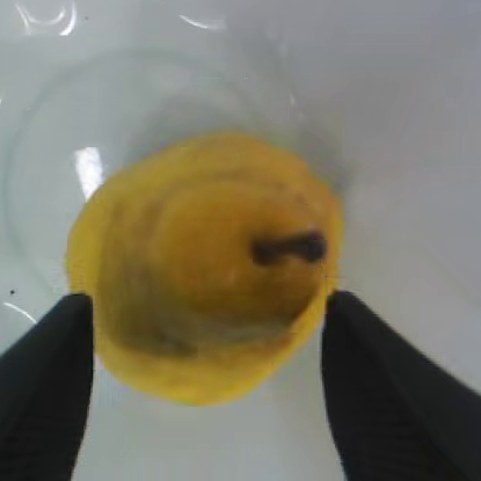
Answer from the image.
- I want to touch the yellow pear at (203, 254). How should I move, in my own frame?
- 0.0 inches left; 0.8 inches up; 0.1 inches back
